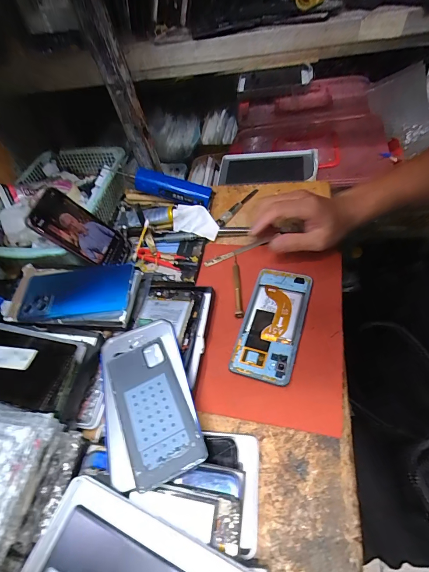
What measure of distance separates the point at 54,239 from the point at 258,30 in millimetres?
369

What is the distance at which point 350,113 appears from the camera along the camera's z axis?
65.0 cm

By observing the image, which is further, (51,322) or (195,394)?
(51,322)

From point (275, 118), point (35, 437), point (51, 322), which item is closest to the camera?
point (35, 437)

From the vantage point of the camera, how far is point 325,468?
1.033 ft

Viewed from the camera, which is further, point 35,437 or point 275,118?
point 275,118

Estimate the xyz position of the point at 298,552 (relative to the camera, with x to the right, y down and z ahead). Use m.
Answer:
(0.075, 0.239, 0.283)

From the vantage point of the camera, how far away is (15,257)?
0.460m

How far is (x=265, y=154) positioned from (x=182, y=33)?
0.249m

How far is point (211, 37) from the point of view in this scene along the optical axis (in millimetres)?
382

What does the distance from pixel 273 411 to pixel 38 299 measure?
34.1cm

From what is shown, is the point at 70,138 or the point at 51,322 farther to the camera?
the point at 70,138

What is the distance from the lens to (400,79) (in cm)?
59.3

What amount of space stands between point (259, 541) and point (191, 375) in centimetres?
17.2

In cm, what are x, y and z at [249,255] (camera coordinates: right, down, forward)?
(5.4, -4.7, 48.6)

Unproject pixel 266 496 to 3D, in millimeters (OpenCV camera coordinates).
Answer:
(52, 207, 312)

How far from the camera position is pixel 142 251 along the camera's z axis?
50.6cm

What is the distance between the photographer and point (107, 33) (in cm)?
37.7

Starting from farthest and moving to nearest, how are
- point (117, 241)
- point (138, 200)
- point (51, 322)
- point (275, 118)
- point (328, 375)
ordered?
point (275, 118)
point (138, 200)
point (117, 241)
point (51, 322)
point (328, 375)

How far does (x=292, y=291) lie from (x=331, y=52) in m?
0.299

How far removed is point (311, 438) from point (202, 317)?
19.2cm

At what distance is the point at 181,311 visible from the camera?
0.421 metres

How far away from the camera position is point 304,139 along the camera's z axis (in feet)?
2.109
